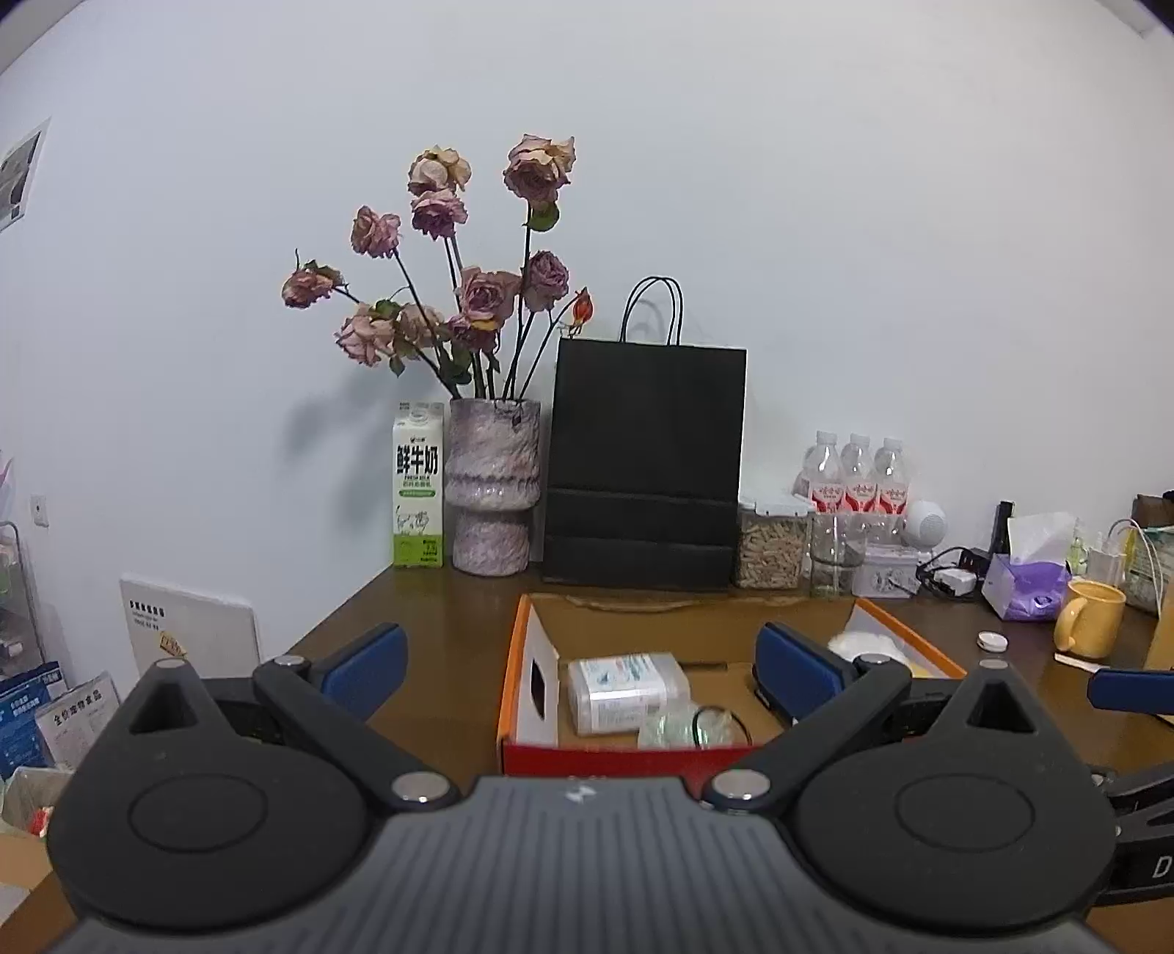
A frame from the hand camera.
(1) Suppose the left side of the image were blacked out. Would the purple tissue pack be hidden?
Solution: no
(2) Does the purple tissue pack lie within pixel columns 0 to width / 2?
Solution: no
